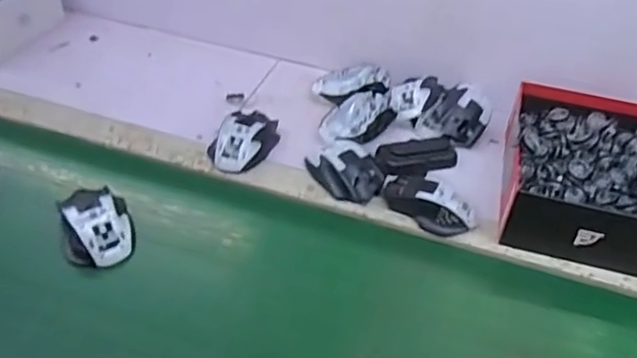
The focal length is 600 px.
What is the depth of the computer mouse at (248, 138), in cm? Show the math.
Edges: (210, 142), (278, 142)
Actual size ≈ 9.2 cm
Size in pixels = 278 - 210 = 68 px
Depth = focal length × actual size / size in pixels = 600 × 9.2 / 68 = 81.2 cm
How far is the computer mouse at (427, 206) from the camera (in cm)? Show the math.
Edges: (388, 179), (470, 230)
Actual size ≈ 11.8 cm
Size in pixels = √((470 - 388)² + (230 - 179)²) = 97 px
Depth = focal length × actual size / size in pixels = 600 × 11.8 / 97 = 73.0 cm
